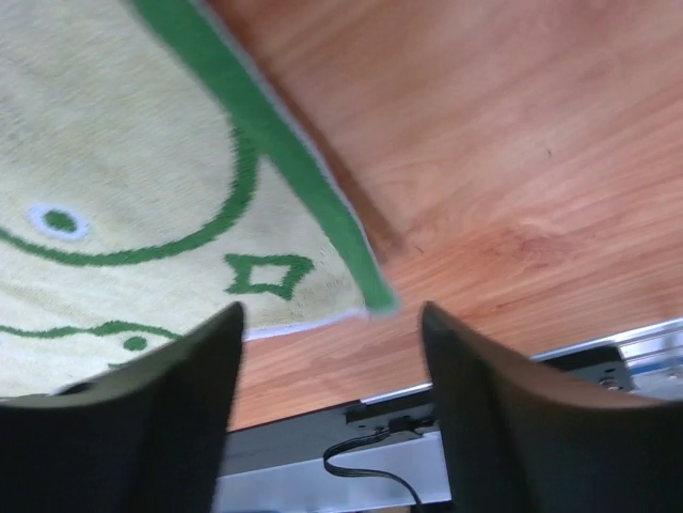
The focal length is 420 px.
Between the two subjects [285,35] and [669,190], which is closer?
[285,35]

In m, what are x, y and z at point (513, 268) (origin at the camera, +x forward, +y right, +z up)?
(0.182, 0.078, -0.006)

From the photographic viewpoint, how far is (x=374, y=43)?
103 millimetres

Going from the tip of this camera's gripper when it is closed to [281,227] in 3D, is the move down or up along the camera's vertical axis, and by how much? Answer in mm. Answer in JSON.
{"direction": "up", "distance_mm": 30}

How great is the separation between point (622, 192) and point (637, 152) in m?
0.019

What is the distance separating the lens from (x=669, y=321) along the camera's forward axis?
0.741ft

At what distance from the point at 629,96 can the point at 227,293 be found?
0.535ft

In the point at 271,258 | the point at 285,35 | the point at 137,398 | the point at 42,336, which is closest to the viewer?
the point at 137,398

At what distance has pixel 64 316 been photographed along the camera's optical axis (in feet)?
0.670

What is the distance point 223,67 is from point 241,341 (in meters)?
0.097

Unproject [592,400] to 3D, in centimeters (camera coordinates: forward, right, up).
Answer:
(6.5, 4.1, -2.3)

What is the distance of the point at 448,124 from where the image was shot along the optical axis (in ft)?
0.400

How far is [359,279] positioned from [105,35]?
4.73 inches

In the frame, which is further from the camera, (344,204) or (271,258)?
(271,258)

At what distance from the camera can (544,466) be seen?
0.070 meters

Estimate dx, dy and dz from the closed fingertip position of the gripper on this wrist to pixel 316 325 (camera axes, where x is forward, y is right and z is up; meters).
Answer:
(0.064, -0.009, -0.016)

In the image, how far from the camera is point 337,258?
166mm

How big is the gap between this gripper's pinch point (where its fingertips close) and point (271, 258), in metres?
0.036

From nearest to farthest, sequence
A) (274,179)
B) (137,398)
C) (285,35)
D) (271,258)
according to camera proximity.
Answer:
(137,398) < (285,35) < (274,179) < (271,258)

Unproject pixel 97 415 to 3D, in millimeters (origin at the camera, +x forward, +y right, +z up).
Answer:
(64, -38, -25)

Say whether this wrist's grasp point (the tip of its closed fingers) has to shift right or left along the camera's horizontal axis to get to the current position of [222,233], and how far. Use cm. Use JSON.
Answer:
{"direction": "left", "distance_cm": 4.2}

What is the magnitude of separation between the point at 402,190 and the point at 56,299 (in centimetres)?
16.7

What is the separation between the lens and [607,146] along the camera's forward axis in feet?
0.426

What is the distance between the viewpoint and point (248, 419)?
1.146 ft

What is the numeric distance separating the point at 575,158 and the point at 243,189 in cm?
10.9

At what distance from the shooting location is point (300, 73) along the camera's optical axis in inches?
4.26

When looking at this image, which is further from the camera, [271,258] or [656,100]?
[271,258]
